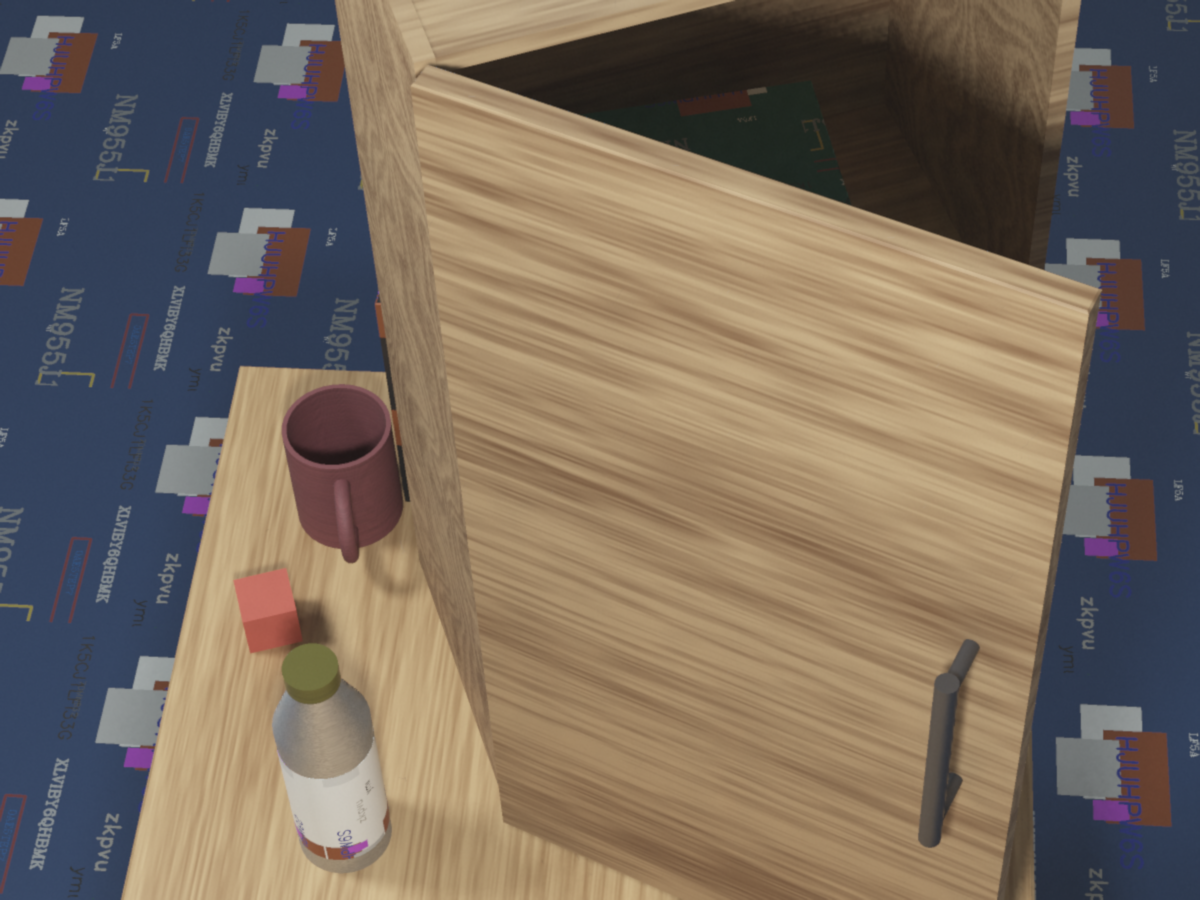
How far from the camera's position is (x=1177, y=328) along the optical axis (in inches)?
105.79

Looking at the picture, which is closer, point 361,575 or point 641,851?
point 641,851

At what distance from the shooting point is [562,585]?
4.333ft

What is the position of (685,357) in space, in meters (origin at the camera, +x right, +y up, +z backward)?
(0.036, 0.039, -1.138)

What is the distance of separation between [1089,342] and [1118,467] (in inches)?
62.48

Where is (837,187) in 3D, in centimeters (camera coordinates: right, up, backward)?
(11.8, 13.1, -133.8)

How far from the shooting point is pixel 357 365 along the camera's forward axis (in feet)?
8.85

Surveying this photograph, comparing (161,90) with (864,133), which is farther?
(161,90)

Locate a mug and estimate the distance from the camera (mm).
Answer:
[348, 490], 1613 mm

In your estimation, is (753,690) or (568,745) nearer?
(753,690)

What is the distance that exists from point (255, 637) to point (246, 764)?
0.08m

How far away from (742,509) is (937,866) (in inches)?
10.11

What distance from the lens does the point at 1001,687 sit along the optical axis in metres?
1.21

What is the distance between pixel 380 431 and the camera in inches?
65.58

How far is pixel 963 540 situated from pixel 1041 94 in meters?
0.23

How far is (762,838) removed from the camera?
55.57 inches

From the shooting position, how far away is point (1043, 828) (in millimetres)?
2334

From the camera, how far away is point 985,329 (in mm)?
1035
